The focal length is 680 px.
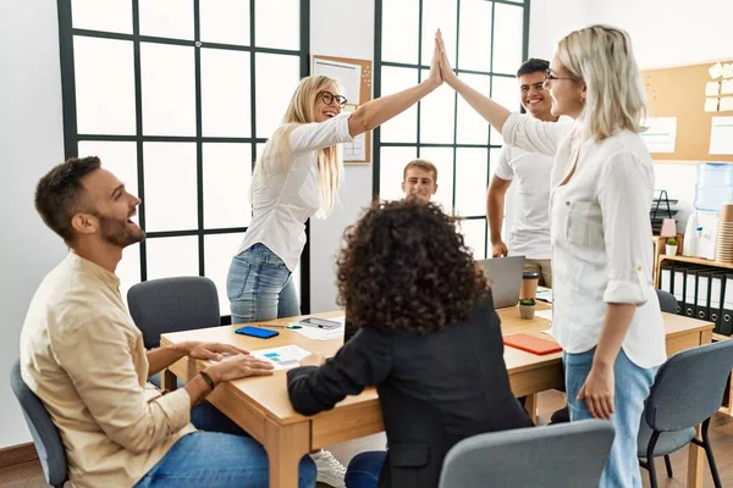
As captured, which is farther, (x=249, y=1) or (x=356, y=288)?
(x=249, y=1)

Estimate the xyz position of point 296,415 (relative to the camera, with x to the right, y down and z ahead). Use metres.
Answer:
(-0.17, 0.43, 1.67)

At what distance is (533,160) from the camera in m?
3.26

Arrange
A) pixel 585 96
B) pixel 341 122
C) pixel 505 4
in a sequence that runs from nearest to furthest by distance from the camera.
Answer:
pixel 585 96 → pixel 341 122 → pixel 505 4

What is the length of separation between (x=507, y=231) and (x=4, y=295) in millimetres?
3271

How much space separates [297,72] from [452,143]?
1292 mm

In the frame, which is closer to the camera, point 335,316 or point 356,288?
point 356,288

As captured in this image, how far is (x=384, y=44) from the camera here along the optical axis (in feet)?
13.6

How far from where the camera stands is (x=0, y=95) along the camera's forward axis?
293 centimetres

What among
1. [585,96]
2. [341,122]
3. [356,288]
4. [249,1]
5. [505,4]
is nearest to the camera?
[356,288]

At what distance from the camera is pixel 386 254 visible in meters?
1.45

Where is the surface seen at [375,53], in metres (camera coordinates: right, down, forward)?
(0.05, -1.14, 4.03)

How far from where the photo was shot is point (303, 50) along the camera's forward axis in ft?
12.3

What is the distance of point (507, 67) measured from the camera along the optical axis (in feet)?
15.7

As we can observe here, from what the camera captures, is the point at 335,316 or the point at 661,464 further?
the point at 661,464

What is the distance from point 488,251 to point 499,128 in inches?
101

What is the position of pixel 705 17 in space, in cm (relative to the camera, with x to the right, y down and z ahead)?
(211, -141, 420)

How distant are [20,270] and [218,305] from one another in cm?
90

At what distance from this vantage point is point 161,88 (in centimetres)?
343

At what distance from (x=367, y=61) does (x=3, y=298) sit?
2.31 metres

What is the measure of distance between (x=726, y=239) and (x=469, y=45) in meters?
2.03

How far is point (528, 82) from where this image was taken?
317cm

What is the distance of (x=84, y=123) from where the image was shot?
3217 millimetres
